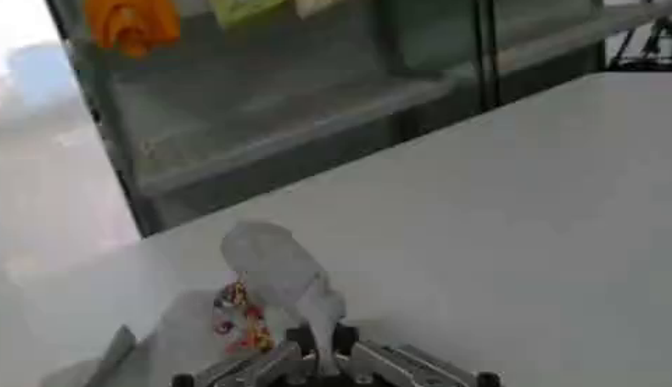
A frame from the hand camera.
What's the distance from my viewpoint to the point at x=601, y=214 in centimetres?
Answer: Its depth is about 41 cm.
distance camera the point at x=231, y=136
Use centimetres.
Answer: Its depth is about 128 cm.
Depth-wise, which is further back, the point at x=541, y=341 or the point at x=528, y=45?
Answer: I'd go with the point at x=528, y=45.
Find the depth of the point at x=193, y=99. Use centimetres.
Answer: 142 cm, roughly.
